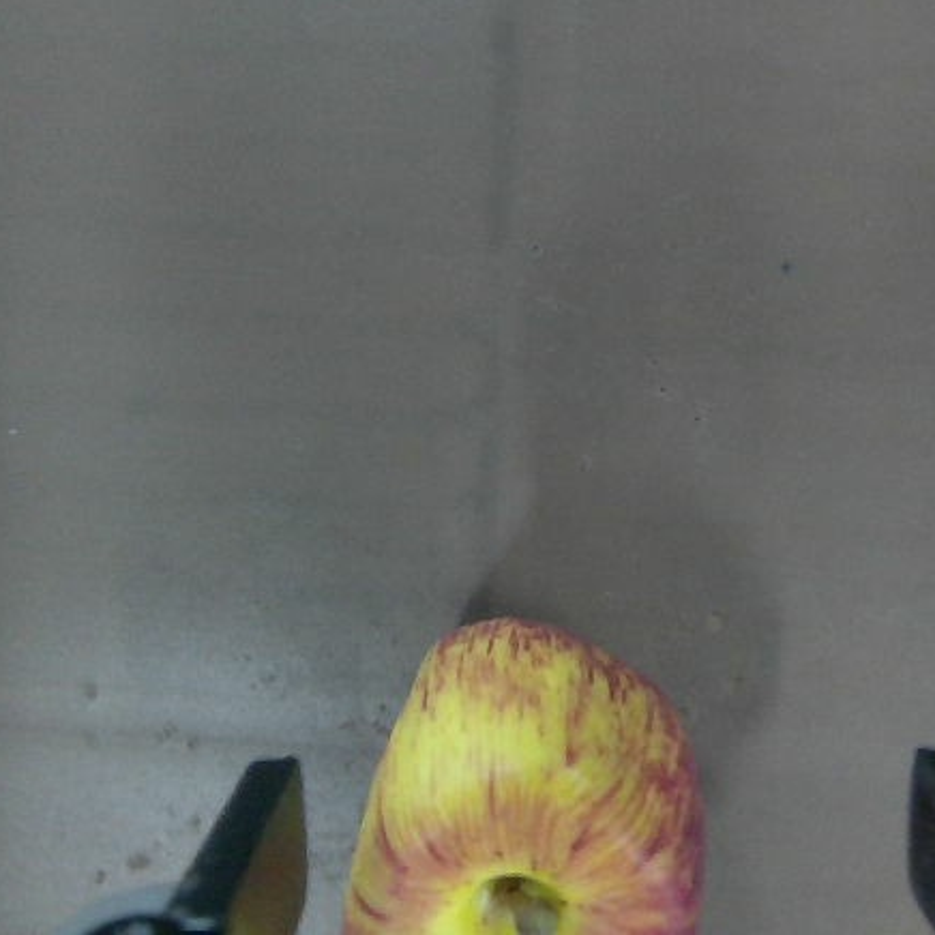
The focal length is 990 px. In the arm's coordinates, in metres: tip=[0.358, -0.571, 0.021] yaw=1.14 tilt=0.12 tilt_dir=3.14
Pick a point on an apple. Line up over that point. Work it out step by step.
Apple: pixel (535, 807)
Where the gripper would land: (603, 786)
Error right in the image ~ -0.008 m
Error up in the image ~ 0.013 m (measured in the arm's xy plane; from this camera angle, the point appears below the landing spot)
Image right, in the arm's axes = (cos(yaw), sin(yaw)) = (cos(1.14), sin(1.14)) = (0.418, 0.909)
Image up, in the arm's axes = (-sin(yaw), cos(yaw)) = (-0.909, 0.418)
Move = error right * image right + error up * image up = -0.008 * (0.418, 0.909) + 0.013 * (-0.909, 0.418) = (-0.015, -0.002) m
Goal = tip + move = (0.358, -0.571) + (-0.015, -0.002) = (0.343, -0.573) m
Length of the move = sqrt((-0.015)**2 + (-0.002)**2) = 0.015 m
Lined up to begin with (within 0.02 m)? 0.015 < 0.02, so yes
